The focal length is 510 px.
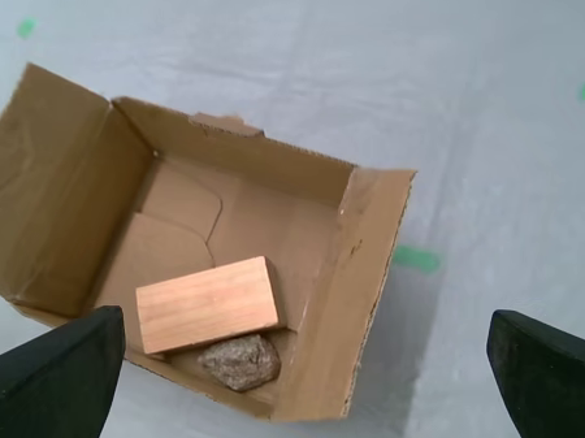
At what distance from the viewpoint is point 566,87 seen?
513 mm

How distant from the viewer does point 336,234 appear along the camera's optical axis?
36.6cm

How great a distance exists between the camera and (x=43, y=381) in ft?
0.23

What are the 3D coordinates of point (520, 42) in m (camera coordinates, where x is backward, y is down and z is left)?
(-0.535, -0.181, -0.234)

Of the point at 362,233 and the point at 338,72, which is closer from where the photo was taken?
the point at 362,233

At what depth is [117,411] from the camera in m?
0.45

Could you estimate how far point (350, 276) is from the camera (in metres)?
0.33

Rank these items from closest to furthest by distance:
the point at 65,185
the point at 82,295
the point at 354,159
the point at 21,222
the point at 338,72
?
the point at 21,222 → the point at 65,185 → the point at 82,295 → the point at 354,159 → the point at 338,72

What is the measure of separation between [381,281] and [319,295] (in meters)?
0.06

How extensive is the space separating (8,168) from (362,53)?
369mm

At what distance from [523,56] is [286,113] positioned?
24.7 centimetres

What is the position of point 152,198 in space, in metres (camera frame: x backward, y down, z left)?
(-0.514, -0.021, 0.145)

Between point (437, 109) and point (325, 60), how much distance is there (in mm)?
131

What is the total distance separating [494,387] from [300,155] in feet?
0.84

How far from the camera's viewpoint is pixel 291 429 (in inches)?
16.96

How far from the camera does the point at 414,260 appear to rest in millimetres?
472

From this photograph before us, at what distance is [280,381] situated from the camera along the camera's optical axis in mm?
438

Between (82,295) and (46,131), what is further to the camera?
(82,295)

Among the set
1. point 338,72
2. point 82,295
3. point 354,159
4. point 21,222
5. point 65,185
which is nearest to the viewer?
point 21,222

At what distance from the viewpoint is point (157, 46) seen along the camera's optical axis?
1.933 feet

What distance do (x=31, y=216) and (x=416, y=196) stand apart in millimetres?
344

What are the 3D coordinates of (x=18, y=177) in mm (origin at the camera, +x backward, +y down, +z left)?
(-381, -33, 214)

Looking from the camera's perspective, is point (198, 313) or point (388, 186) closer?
point (388, 186)
